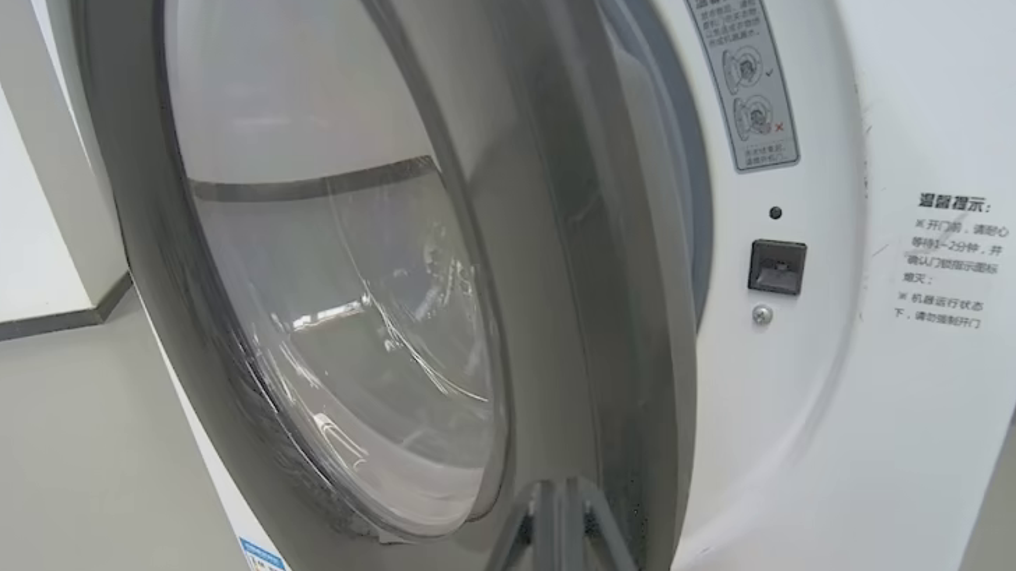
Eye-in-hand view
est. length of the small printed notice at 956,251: 1.9 in
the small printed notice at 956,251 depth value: 9.4 in
